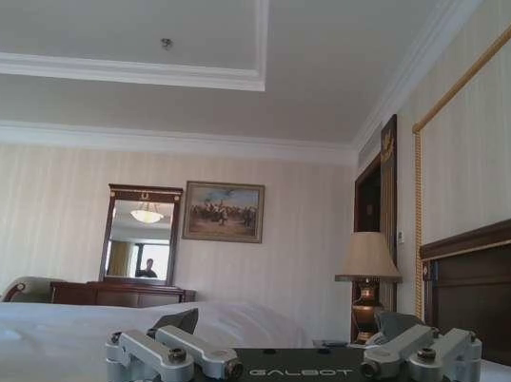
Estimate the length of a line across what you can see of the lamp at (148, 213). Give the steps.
Actual size ≈ 22.4 cm
Edge pixels: (138, 221), (156, 207)
Apparent size = √((156 − 138)² + (221 − 207)²) = 23 px
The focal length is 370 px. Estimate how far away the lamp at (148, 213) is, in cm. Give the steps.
Depth = focal length × actual size ÷ apparent size = 370 × 22.4 ÷ 23 = 360.3 cm
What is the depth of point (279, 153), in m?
3.89
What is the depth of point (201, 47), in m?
2.67
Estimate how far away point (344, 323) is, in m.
3.60
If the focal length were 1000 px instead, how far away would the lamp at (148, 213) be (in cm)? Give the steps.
Depth = focal length × actual size ÷ apparent size = 1000 × 22.4 ÷ 23 = 973.9 cm
